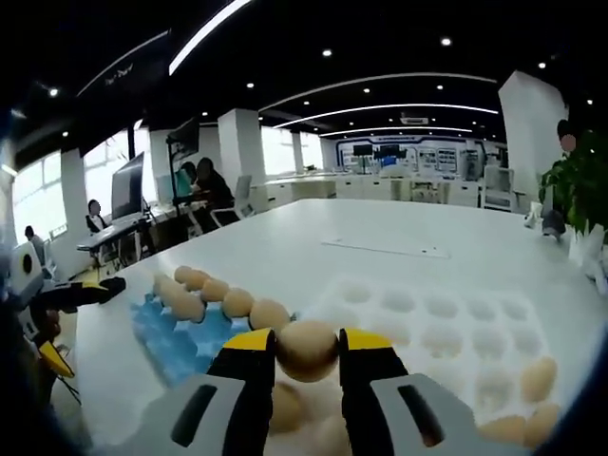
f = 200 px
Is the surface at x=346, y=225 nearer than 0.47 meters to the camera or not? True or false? false
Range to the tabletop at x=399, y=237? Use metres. 0.46 meters
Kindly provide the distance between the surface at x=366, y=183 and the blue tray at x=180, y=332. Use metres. 2.66 meters
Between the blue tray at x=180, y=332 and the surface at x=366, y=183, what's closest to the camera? the blue tray at x=180, y=332
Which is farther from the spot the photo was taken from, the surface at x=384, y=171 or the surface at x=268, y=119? the surface at x=268, y=119
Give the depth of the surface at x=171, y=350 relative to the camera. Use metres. 0.15 meters
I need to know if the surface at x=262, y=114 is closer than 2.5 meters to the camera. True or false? false
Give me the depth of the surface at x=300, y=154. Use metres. 5.74 meters
